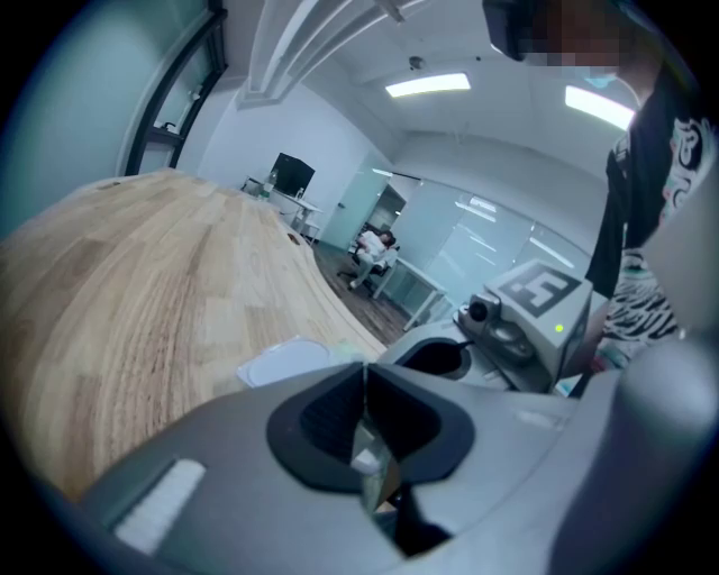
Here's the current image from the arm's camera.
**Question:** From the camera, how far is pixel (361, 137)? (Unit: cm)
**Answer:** Approximately 298.2 centimetres

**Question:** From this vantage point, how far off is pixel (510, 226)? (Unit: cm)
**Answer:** Approximately 208.1 centimetres

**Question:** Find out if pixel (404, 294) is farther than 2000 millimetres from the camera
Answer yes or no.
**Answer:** Yes

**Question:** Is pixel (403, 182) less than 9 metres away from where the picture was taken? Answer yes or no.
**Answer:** Yes

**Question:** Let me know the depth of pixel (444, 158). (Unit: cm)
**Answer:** Approximately 291.3 centimetres

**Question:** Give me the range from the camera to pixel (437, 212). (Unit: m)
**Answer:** Approximately 2.967 metres

